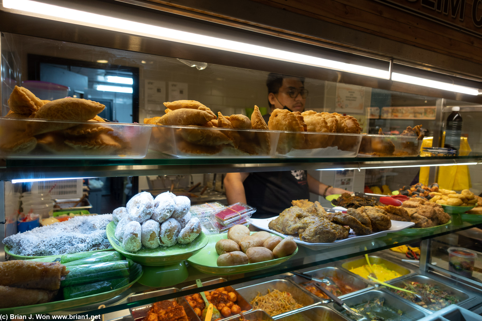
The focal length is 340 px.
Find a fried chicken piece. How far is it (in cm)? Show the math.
Location: (320, 230)
Endpoints: (297, 224), (347, 233)
Span in pixels = sqrt((347 - 297)^2 + (233 - 224)^2) = 51 px
True span: about 11.9 cm
Depth = focal length * true span / span in pixels = 340 * 11.9 / 51 = 79.3 cm
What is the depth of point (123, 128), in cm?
56.6
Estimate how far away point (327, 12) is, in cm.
83.4
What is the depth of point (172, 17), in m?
0.66
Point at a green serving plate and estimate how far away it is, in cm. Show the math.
Location: (211, 258)
Endpoints: (189, 258), (297, 252)
Span in pixels = sqrt((297 - 189)^2 + (258 - 252)^2) = 108 px
True span: about 21.4 cm
Depth = focal length * true span / span in pixels = 340 * 21.4 / 108 = 67.4 cm
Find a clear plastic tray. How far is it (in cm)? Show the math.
Location: (213, 142)
Endpoints: (151, 140), (276, 144)
Span in pixels = sqrt((276 - 151)^2 + (144 - 140)^2) = 125 px
True span: about 23.6 cm
Depth = focal length * true span / span in pixels = 340 * 23.6 / 125 = 64.2 cm
